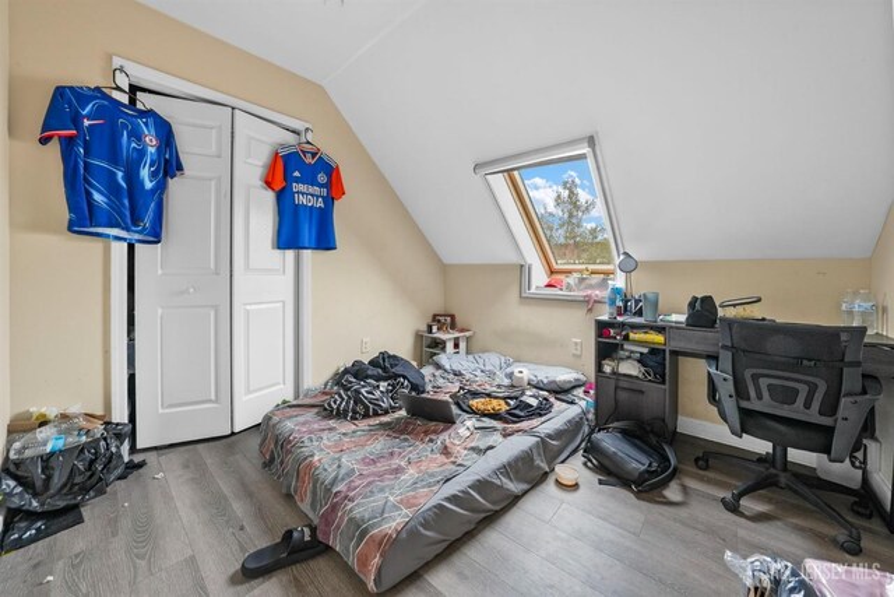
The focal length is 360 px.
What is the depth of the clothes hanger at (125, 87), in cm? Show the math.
Opposite edges: (105, 85), (144, 107)
Physical size ≈ 25.2 cm
Size in pixels = √((144 - 105)² + (107 - 85)²) = 45 px
Depth = focal length · physical size / size in pixels = 360 · 25.2 / 45 = 201.6 cm
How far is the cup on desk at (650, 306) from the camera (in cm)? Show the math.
Opposite edges: (650, 291), (650, 321)
Physical size ≈ 19.6 cm
Size in pixels = 321 - 291 = 30 px
Depth = focal length · physical size / size in pixels = 360 · 19.6 / 30 = 235.2 cm
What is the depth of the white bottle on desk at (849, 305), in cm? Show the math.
Opposite edges: (847, 291), (848, 325)
Physical size ≈ 18.9 cm
Size in pixels = √((848 - 847)² + (325 - 291)²) = 34 px
Depth = focal length · physical size / size in pixels = 360 · 18.9 / 34 = 200.1 cm
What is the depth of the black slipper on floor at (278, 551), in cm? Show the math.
Opposite edges: (240, 571), (323, 542)
Physical size ≈ 33.2 cm
Size in pixels = √((323 - 240)² + (571 - 542)²) = 88 px
Depth = focal length · physical size / size in pixels = 360 · 33.2 / 88 = 135.8 cm
